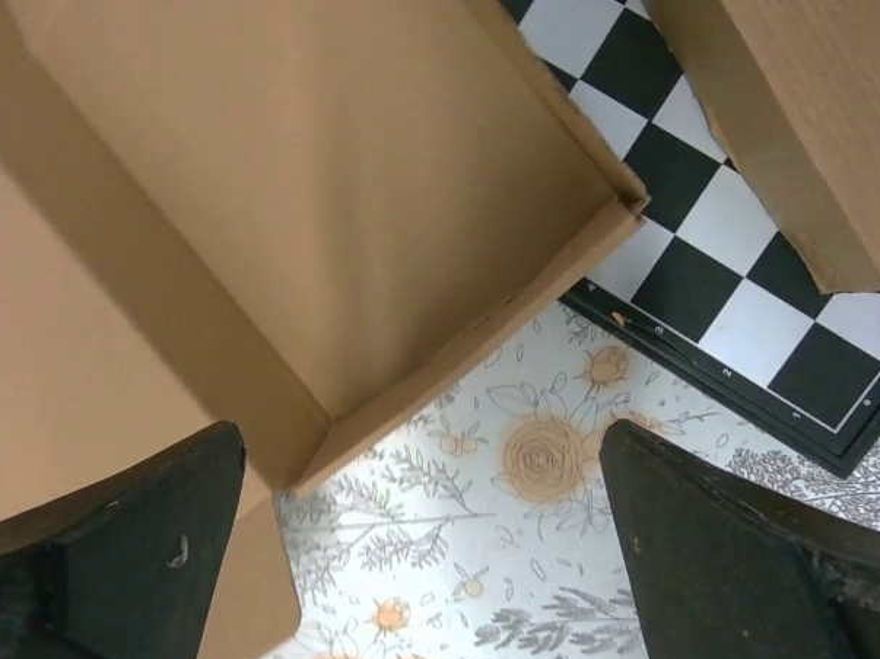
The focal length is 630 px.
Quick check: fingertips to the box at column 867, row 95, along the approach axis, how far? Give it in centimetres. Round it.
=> 13
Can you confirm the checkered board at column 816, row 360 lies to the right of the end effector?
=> yes
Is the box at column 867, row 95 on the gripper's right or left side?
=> right
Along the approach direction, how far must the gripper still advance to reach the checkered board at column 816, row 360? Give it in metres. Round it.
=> 0.09
